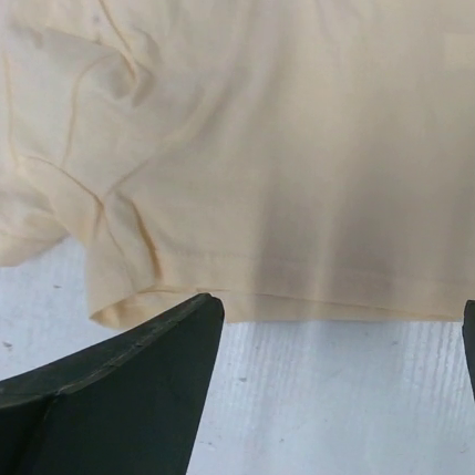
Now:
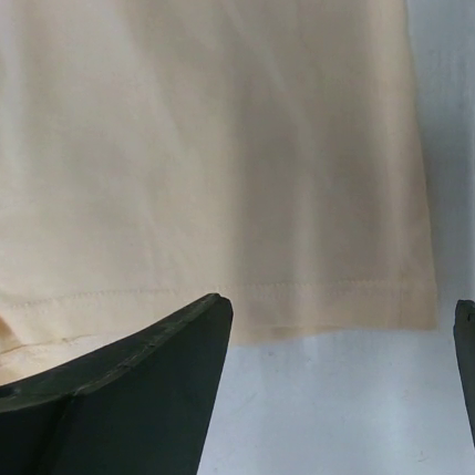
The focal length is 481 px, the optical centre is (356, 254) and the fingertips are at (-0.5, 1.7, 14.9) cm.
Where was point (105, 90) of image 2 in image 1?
[316, 110]
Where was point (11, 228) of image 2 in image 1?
[201, 189]
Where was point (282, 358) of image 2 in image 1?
[374, 337]
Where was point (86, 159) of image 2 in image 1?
[282, 153]
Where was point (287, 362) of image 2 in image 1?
[377, 342]
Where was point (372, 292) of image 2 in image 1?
[450, 292]
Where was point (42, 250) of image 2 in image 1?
[220, 211]
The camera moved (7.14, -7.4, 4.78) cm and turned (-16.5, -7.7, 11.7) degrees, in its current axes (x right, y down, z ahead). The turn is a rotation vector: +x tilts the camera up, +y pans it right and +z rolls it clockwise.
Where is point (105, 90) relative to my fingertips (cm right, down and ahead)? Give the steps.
In image 1: (316, 110)
Lens distortion: small
Corrected for the turn = (316, 110) rotated by (16.5, 7.7, -11.7) degrees = (332, -51)
Shift in x = 332 − 105 = 227 px
Pixels from centre = 332 − 356 = -24 px
Depth = (focal length × move right − pixels from centre × move ahead) ÷ shift = (481 × 7.14 − (-24) × 4.78) ÷ 227 = (3434.34 − (-114.72)) ÷ 227 = 3549.06 ÷ 227 = 15.6 cm
Right of the camera = (x − centre x) × depth ÷ focal length = (105 − 356) × 15.6 ÷ 481 = -8.1 cm
Down from the camera = (y − centre y) × depth ÷ focal length = (90 − 254) × 15.6 ÷ 481 = -5.3 cm
Offset = (right, down, depth) − fingertips = (-8.1, -5.3, 15.6) − (-0.5, 1.7, 14.9) = (-7.6, -7.0, 0.7) cm
Would the fingertips close on that exact spot? no
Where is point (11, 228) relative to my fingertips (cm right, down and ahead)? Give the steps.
In image 1: (201, 189)
Lens distortion: small
Corrected for the turn = (201, 189) rotated by (16.5, 7.7, -11.7) degrees = (236, 73)
Shift in x = 236 − 11 = 225 px
Pixels from centre = 236 − 356 = -120 px
Depth = (focal length × move right − pixels from centre × move ahead) ÷ shift = (481 × 7.14 − (-120) × 4.78) ÷ 225 = (3434.34 − (-573.6)) ÷ 225 = 4007.94 ÷ 225 = 17.8 cm
Right of the camera = (x − centre x) × depth ÷ focal length = (11 − 356) × 17.8 ÷ 481 = -12.8 cm
Down from the camera = (y − centre y) × depth ÷ focal length = (228 − 254) × 17.8 ÷ 481 = -1.0 cm
Offset = (right, down, depth) − fingertips = (-12.8, -1.0, 17.8) − (-0.5, 1.7, 14.9) = (-12.3, -2.7, 2.9) cm
Would the fingertips close on that exact spot? no
